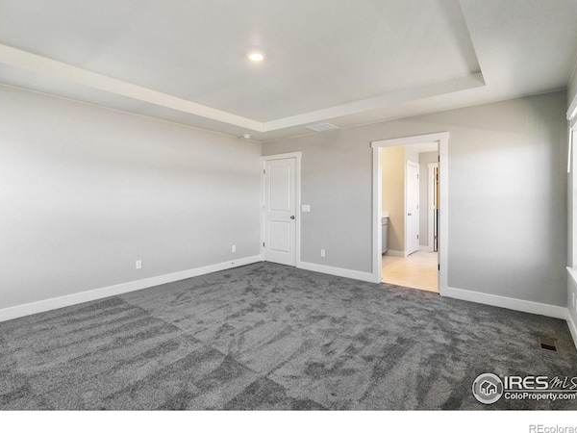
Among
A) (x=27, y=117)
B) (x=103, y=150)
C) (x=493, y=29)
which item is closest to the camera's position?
(x=493, y=29)

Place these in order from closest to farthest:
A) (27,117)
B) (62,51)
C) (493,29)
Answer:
1. (493,29)
2. (62,51)
3. (27,117)

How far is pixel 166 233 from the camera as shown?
176 inches

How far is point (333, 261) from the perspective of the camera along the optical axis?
16.4 ft

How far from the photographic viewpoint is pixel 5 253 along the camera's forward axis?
3013 mm

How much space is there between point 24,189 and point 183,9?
2666 mm

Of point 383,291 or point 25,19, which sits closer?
point 25,19

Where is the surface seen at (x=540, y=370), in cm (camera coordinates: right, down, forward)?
(185, 114, 218)

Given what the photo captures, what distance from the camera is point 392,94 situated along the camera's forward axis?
364 cm

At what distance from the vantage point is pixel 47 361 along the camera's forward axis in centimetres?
222

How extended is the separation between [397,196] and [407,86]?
142 inches

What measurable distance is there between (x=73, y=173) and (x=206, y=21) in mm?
2560

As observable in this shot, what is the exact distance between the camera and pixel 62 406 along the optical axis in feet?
5.65

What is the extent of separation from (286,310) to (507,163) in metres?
3.06

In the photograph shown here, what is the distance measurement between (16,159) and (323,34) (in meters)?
3.39

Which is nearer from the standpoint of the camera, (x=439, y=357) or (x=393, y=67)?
(x=439, y=357)

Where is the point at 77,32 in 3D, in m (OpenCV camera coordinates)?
(-1.71, -1.49, 2.32)

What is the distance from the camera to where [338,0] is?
196 centimetres

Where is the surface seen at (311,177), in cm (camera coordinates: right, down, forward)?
(40, -70, 528)

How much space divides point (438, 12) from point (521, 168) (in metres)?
2.21

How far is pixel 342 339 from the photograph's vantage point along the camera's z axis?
2.66 m

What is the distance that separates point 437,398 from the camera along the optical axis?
1.84 metres

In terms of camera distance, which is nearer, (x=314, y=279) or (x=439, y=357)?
(x=439, y=357)
